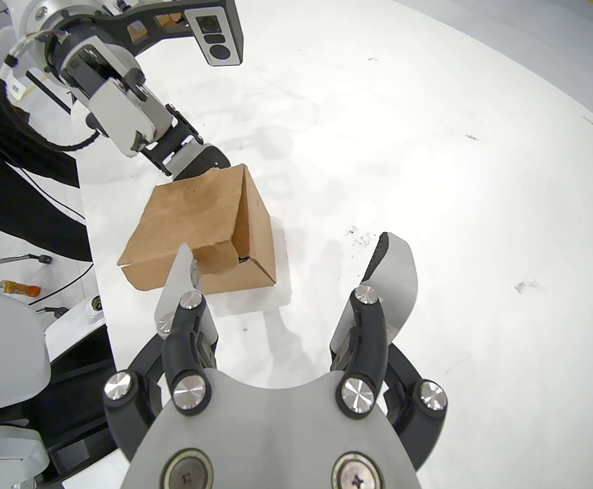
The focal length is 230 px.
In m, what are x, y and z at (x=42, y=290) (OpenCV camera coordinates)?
(-1.375, 0.251, 1.081)

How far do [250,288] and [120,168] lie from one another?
281mm

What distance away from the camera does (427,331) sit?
184mm

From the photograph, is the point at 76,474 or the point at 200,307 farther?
the point at 76,474

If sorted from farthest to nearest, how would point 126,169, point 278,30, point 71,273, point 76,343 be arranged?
point 71,273, point 76,343, point 278,30, point 126,169

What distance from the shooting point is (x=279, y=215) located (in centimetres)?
23.9

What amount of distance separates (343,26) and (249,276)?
0.413 meters

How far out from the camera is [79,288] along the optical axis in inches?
40.96

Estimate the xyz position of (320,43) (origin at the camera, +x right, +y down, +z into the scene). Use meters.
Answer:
(0.034, -0.304, 0.331)

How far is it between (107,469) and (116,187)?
65.2cm

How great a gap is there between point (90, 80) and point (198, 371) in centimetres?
16.4

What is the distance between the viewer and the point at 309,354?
190mm

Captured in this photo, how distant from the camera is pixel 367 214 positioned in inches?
8.88

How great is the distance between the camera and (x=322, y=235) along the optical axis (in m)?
0.225

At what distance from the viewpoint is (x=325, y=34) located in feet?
1.106

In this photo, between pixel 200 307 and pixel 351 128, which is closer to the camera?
pixel 200 307

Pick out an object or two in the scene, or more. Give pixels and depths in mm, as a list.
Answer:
- carton (197,229): 142 mm

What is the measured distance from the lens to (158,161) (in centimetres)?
19.5
